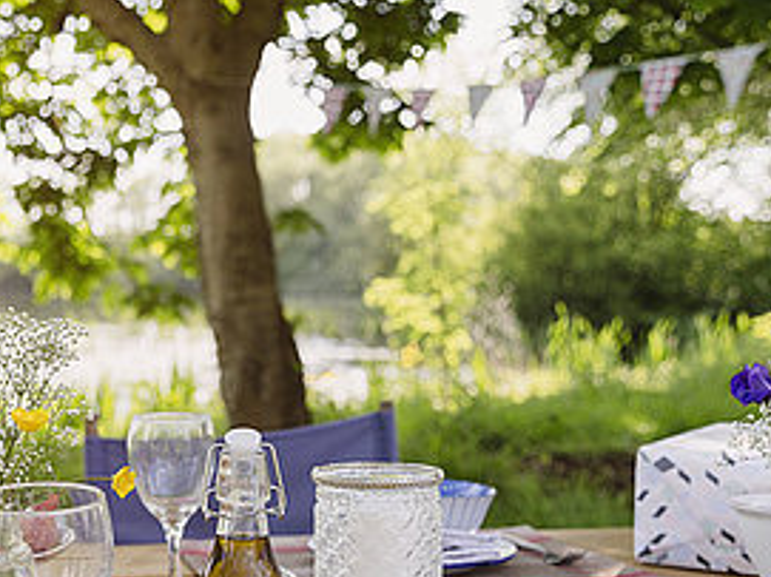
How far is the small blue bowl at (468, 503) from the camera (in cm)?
173.3
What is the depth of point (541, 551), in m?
1.635
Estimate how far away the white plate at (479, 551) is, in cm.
155.5
